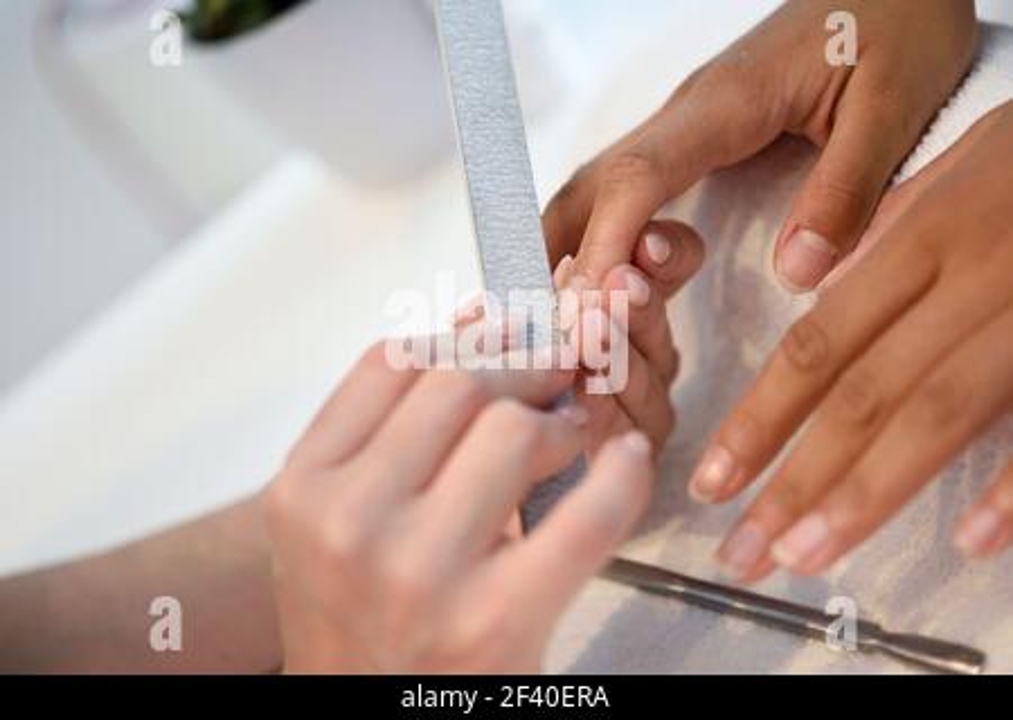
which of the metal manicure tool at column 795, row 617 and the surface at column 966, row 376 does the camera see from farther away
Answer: metal manicure tool at column 795, row 617
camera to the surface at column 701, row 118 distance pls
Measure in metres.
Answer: 0.477
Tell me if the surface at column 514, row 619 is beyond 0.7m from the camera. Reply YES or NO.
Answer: NO
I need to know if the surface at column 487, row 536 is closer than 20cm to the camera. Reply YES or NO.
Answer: NO
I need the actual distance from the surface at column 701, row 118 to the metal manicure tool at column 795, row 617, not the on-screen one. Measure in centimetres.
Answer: 14.3
